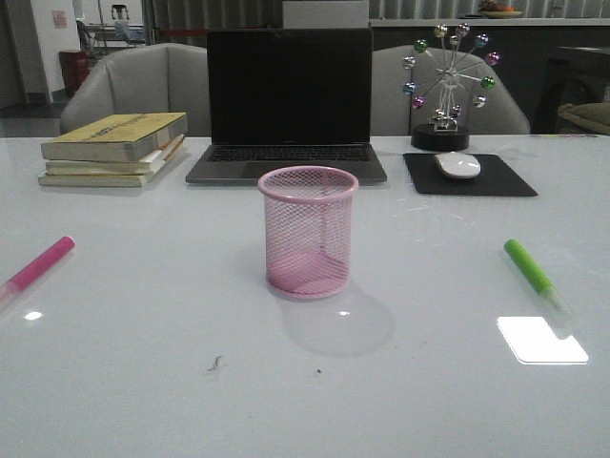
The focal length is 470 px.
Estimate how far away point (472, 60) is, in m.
1.110
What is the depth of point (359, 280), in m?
0.456
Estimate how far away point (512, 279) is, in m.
0.457
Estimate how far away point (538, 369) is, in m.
0.340
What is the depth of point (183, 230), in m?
0.562
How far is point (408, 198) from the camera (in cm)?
65.2
